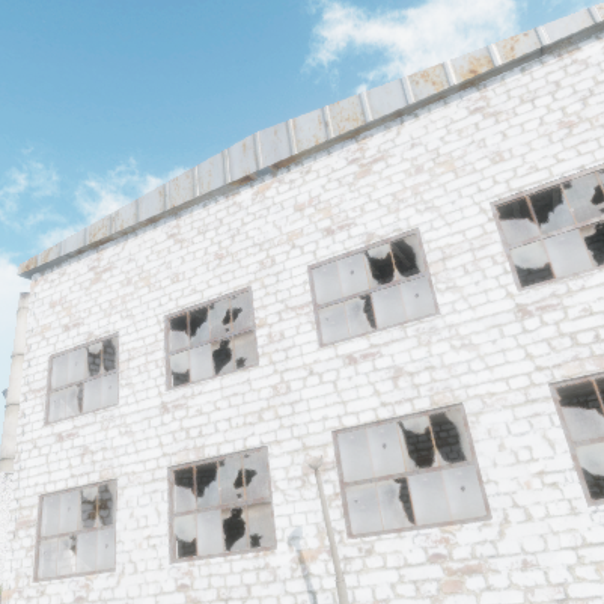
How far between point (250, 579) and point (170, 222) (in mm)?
9659

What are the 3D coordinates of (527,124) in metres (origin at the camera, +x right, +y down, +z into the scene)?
(5.00, -3.93, 10.18)

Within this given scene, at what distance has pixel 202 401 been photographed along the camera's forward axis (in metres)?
12.3

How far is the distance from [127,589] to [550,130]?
14168 mm

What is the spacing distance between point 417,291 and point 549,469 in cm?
1237

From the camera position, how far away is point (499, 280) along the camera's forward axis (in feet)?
31.4

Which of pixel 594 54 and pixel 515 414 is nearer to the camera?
pixel 515 414

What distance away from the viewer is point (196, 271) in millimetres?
13597

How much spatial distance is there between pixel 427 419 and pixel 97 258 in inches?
463

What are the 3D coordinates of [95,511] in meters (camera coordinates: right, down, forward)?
(-6.60, 6.75, 16.36)

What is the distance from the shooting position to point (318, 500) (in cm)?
1017

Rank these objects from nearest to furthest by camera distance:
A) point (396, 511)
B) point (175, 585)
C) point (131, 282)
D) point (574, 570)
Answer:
point (574, 570) → point (175, 585) → point (131, 282) → point (396, 511)

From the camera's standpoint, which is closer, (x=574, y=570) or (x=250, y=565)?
(x=574, y=570)

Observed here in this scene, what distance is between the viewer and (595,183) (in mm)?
15339

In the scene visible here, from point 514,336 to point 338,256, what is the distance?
446cm

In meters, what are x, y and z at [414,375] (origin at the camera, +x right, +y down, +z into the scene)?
(2.38, 1.52, 9.89)

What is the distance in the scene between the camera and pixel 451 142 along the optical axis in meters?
10.9

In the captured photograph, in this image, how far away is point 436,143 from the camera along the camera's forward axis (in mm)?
11132

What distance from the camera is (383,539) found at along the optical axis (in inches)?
367

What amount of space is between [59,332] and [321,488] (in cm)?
1072

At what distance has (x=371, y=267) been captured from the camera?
20.6m

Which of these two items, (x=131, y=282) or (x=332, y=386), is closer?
(x=332, y=386)

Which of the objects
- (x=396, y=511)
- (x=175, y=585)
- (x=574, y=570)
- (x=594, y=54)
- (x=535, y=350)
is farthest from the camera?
(x=396, y=511)
